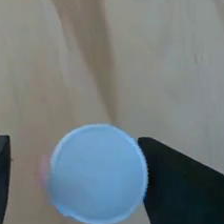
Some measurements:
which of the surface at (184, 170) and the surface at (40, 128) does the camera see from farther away the surface at (40, 128)
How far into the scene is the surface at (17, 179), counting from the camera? ~5.8 inches
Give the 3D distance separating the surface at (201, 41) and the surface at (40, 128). ~3.7 inches
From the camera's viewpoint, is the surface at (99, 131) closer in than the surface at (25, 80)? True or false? true
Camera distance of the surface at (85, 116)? ~6.3 inches
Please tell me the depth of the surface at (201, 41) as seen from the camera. ~7.3 inches
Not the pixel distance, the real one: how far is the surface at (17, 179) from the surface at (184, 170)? ~3.4 inches
